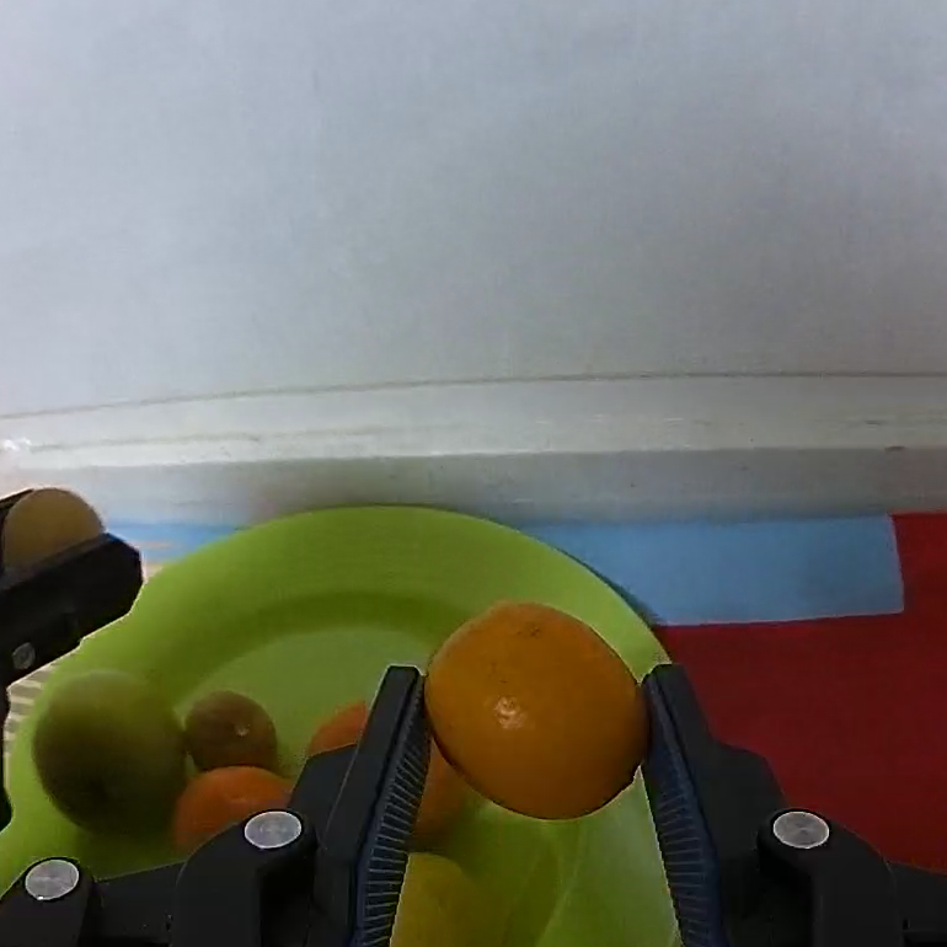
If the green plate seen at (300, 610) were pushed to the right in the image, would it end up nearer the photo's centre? yes
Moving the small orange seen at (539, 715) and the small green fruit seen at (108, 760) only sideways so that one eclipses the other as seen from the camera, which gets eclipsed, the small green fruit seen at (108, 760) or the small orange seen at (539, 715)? the small green fruit
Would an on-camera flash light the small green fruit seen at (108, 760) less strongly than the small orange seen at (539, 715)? yes
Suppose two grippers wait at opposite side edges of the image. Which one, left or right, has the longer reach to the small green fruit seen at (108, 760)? right
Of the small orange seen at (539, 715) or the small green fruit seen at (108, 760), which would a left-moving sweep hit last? the small green fruit
